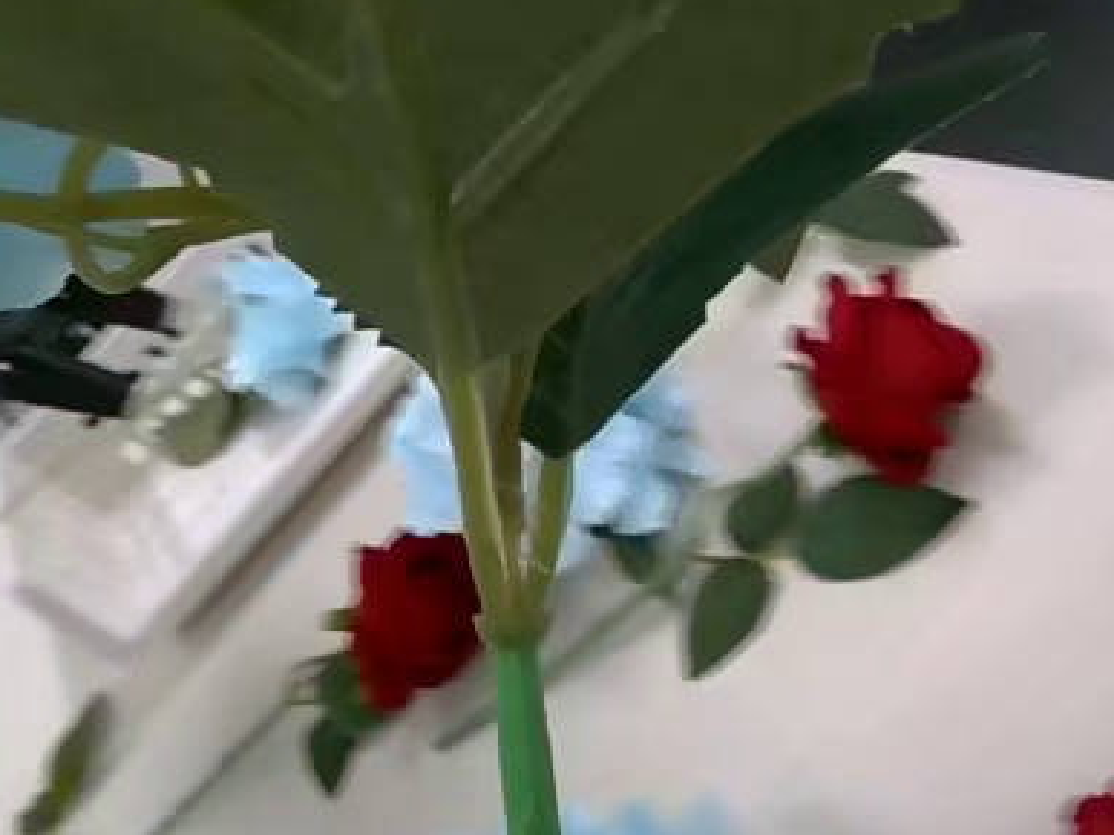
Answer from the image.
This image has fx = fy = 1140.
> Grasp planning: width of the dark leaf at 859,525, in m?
0.039 m
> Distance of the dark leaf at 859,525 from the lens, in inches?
18.8 in
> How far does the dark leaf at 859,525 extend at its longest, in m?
0.063 m
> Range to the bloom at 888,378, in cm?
45.0 cm
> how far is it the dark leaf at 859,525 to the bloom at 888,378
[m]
0.067 m
